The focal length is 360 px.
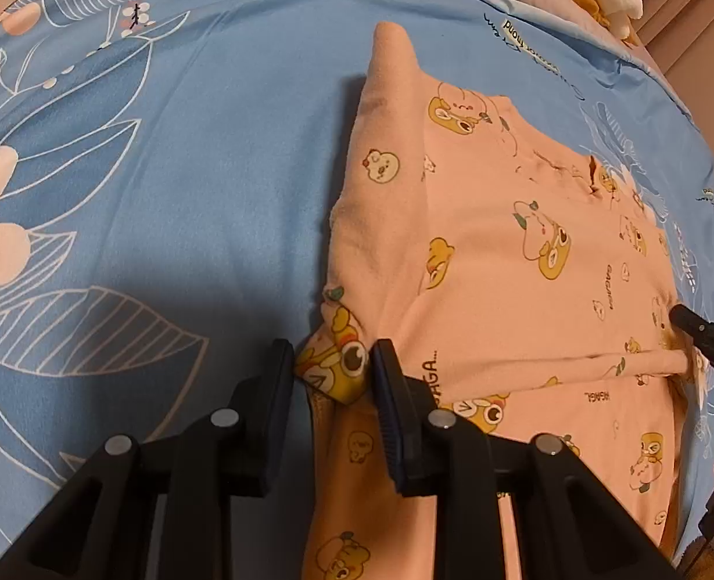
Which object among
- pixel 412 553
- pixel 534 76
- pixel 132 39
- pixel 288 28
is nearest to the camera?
pixel 412 553

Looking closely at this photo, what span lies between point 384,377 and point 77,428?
10.1 centimetres

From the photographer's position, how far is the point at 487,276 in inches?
6.09

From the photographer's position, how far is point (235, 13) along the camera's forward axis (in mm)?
155

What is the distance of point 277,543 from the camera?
9.6 centimetres

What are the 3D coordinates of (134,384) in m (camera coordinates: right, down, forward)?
(-0.071, 0.032, 0.097)

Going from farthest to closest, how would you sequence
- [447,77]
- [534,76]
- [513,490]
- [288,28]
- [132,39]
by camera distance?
[534,76] → [447,77] → [288,28] → [132,39] → [513,490]

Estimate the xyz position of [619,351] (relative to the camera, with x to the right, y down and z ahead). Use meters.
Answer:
(0.166, 0.042, 0.179)

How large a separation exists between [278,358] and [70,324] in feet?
0.247

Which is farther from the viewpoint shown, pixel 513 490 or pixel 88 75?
pixel 88 75

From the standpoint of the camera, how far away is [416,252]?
0.136 meters

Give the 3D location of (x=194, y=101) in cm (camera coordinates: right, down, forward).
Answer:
(-7.5, -8.7, 13.6)

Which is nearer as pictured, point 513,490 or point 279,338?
point 513,490

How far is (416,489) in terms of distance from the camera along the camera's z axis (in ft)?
0.233

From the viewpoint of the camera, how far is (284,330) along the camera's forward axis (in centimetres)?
12.2

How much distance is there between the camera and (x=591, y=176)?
0.245m

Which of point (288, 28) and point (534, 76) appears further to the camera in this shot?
point (534, 76)

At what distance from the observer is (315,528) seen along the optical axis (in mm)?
100

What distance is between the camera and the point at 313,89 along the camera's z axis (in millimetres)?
161

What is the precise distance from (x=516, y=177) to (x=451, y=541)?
0.662ft

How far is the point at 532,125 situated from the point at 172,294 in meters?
0.272

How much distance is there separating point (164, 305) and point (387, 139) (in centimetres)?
10.6

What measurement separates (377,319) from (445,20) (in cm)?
28.8
